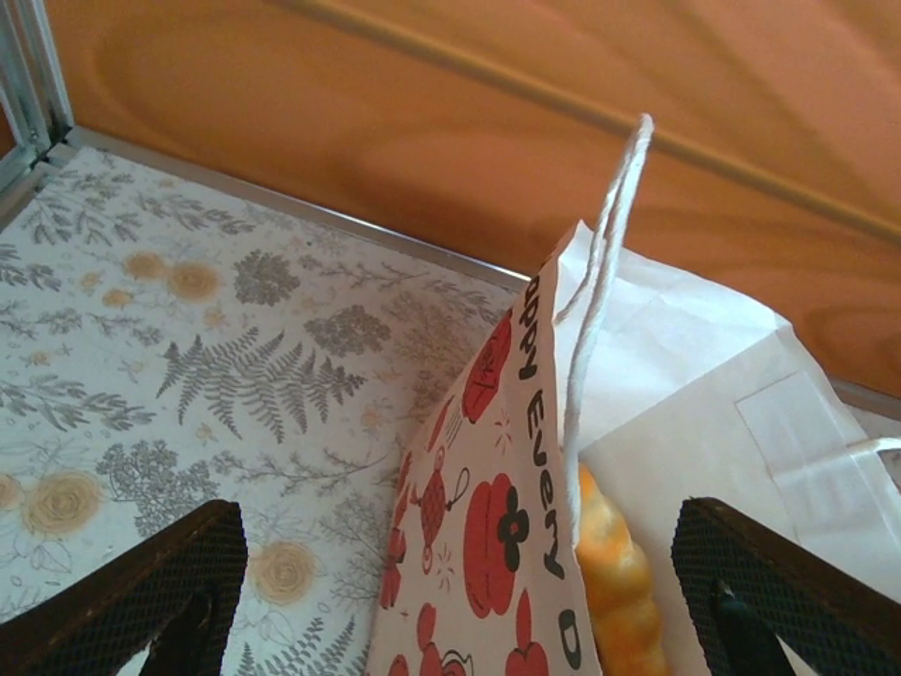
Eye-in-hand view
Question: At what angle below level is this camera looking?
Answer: 51°.

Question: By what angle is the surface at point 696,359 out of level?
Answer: 89°.

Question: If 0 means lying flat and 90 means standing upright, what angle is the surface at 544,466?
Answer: 82°.

